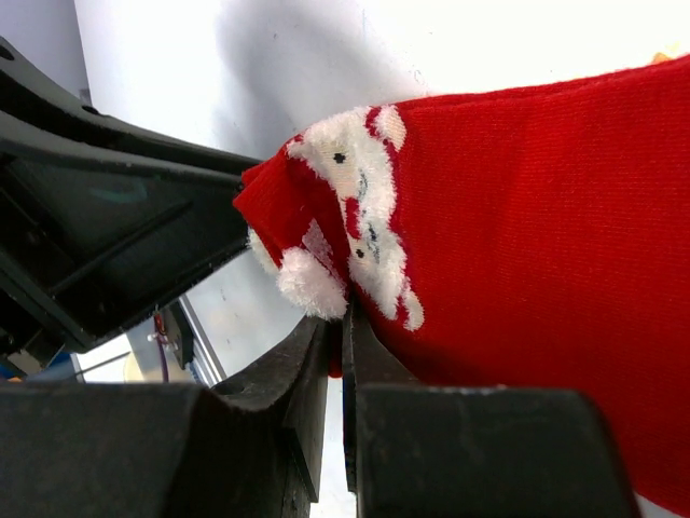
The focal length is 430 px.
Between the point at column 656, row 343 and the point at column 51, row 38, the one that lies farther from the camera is the point at column 51, row 38.
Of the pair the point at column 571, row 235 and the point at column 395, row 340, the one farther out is the point at column 395, row 340.
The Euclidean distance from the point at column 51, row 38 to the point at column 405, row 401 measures 64 cm.
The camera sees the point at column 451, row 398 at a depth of 3 cm.
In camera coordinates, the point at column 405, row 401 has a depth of 3 cm.
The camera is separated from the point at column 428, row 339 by 11 cm.
